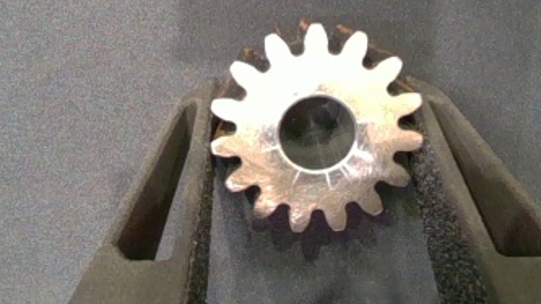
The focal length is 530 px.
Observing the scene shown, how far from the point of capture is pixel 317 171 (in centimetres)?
10.8

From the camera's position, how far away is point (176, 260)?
7.6 centimetres

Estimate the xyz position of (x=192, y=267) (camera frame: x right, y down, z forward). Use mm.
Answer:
(-11, 16, 77)

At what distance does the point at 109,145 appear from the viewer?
129 millimetres

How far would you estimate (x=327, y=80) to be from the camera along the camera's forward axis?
0.104m

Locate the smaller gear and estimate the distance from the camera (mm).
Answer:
(319, 130), 117 mm

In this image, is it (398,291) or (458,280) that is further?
(398,291)

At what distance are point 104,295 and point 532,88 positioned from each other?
0.346ft

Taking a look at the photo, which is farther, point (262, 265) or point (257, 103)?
point (262, 265)

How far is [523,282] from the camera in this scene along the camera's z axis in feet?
0.242

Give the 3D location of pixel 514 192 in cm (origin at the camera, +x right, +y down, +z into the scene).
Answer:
(3.9, 0.6, 8.6)

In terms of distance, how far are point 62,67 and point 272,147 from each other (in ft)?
0.184

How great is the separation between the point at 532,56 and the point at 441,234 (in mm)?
57

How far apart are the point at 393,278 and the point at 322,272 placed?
19mm

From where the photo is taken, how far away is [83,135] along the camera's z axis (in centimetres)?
12.8

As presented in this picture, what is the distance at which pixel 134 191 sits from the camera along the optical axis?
3.48 inches

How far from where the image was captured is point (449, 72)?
124 millimetres

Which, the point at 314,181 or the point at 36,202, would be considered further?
the point at 36,202
